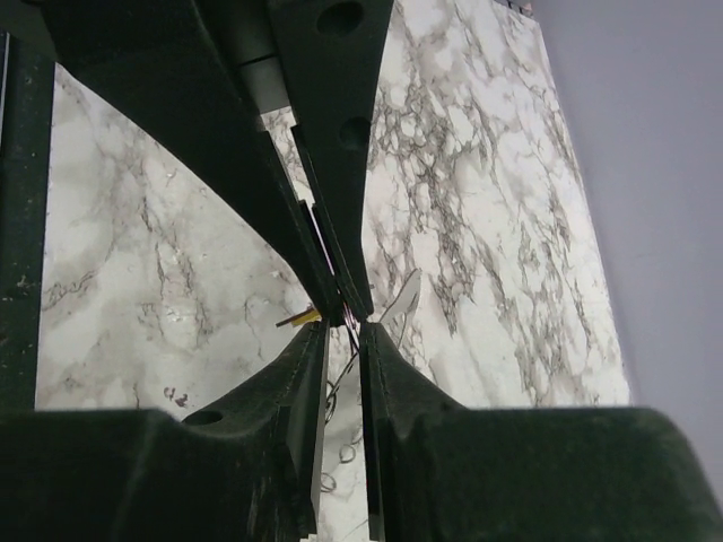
The spot at pixel (164, 282) and the spot at pixel (612, 236): distance? I need it in cm. No need to be exact. Digits only. 64
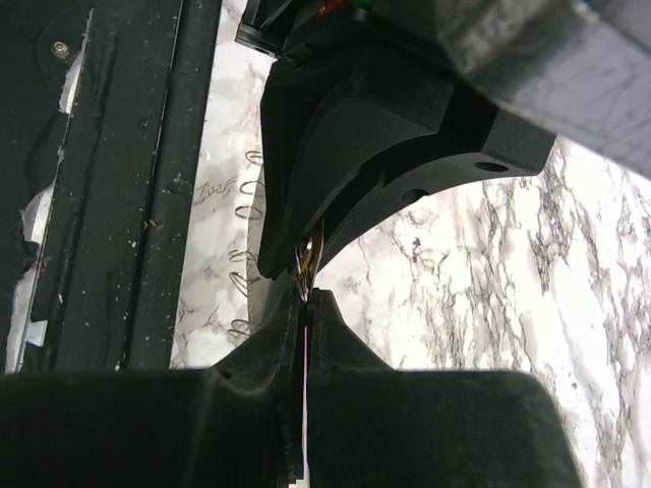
The spot at pixel (64, 66) and the spot at pixel (214, 89): distance? I need it in cm. No need to be exact. Digits only. 11
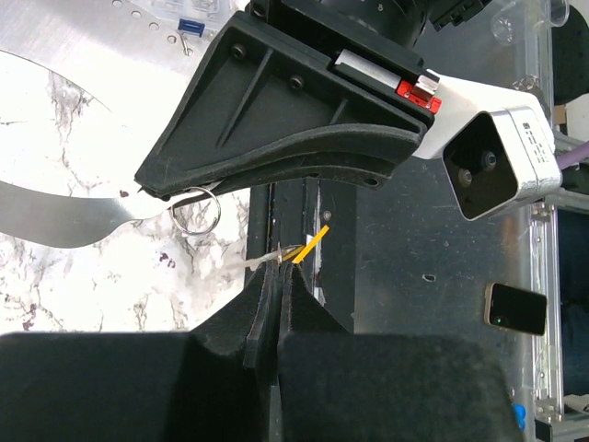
The spot at pixel (415, 230) and the spot at pixel (553, 168): distance? I need it in cm. No need to be exact. Digits only. 41
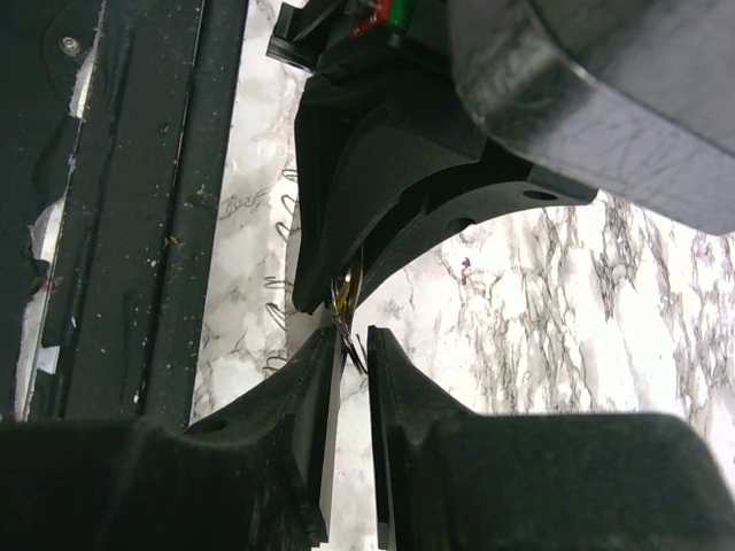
The spot at pixel (74, 176) and the spot at pixel (140, 311): distance? I need it in cm. No need to be exact. Digits only. 10
